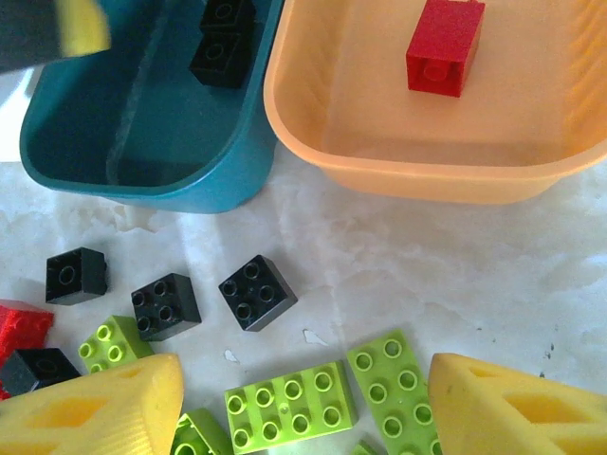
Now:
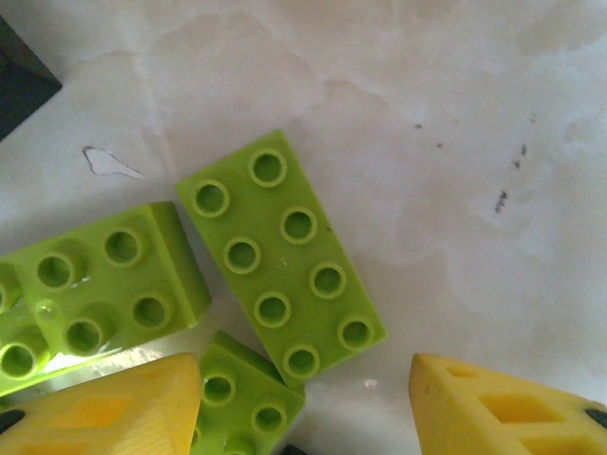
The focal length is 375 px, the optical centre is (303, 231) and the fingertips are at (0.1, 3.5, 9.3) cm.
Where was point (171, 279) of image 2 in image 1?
[342, 400]
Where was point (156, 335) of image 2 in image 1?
[333, 429]
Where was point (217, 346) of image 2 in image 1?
[361, 447]
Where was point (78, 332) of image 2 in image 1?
[298, 421]
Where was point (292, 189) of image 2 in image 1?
[404, 360]
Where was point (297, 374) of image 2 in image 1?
out of view
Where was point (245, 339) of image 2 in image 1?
[376, 446]
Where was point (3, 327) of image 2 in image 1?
[265, 413]
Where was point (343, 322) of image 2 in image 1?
[433, 442]
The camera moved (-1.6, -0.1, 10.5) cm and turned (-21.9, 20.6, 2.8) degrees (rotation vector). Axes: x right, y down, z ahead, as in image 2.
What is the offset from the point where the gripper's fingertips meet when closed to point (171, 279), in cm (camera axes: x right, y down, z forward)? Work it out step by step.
Same point in image 1: (342, 400)
Lens distortion: small, but there's too little parallax to triangulate reliably
Depth: about 8.8 cm
Right of the camera = (x - centre x) * depth / focal length = (171 - 303) * 8.8 / 375 = -3.1 cm
Down from the camera = (y - centre y) * depth / focal length = (279 - 231) * 8.8 / 375 = 1.1 cm
Offset = (right, down, depth) - fingertips = (-3.1, 1.1, 8.8) - (0.1, 3.5, 9.3) = (-3.2, -2.4, -0.5) cm
Would closing now pinch that exact spot? no
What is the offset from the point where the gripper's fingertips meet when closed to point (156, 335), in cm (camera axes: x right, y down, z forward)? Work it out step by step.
Same point in image 1: (333, 429)
Lens distortion: too large to triangulate
Depth: about 8.8 cm
Right of the camera = (x - centre x) * depth / focal length = (156 - 303) * 8.8 / 375 = -3.4 cm
Down from the camera = (y - centre y) * depth / focal length = (335 - 231) * 8.8 / 375 = 2.4 cm
Offset = (right, down, depth) - fingertips = (-3.4, 2.4, 8.8) - (0.1, 3.5, 9.3) = (-3.5, -1.1, -0.5) cm
Would closing now pinch that exact spot? maybe
